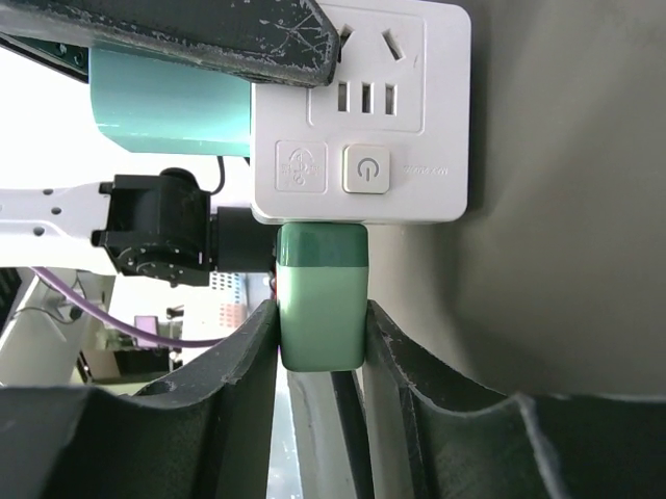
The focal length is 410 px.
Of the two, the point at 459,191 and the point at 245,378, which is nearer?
the point at 245,378

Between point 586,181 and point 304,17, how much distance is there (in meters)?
0.07

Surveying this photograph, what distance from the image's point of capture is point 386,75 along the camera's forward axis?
0.11m

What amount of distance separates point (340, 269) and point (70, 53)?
0.344 feet

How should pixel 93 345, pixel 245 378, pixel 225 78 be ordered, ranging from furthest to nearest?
pixel 93 345
pixel 225 78
pixel 245 378

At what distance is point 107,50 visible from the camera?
0.10m

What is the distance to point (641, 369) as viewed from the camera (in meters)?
0.07

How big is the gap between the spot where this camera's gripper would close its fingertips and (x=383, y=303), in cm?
4.5

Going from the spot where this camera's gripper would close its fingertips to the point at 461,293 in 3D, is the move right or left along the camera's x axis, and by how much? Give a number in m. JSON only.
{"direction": "right", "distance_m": 0.044}

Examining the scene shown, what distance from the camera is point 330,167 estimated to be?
0.11 m

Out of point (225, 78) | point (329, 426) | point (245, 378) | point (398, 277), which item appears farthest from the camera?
point (329, 426)

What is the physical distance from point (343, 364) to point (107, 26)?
0.10 metres

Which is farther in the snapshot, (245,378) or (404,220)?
(404,220)

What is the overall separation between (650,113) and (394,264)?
0.361 ft

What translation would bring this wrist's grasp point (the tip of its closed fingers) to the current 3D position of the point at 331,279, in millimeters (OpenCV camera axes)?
(3, -12, -27)

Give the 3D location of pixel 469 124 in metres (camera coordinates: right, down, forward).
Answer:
(0.041, -0.039, 0.122)

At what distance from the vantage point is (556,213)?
0.09 m

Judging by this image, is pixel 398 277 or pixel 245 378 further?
pixel 398 277

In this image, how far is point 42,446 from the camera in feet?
0.10

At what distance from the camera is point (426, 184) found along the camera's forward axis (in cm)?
11.3

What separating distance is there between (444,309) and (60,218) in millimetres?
301

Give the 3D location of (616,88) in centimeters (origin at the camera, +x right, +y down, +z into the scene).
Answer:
(5.4, -3.2, 7.7)

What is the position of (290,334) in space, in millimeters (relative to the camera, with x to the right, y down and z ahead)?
(-13, 24, 123)

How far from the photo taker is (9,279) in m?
2.53

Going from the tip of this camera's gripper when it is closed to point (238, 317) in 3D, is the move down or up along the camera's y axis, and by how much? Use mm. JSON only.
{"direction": "down", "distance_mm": 92}

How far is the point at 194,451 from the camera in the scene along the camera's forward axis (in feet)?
0.17
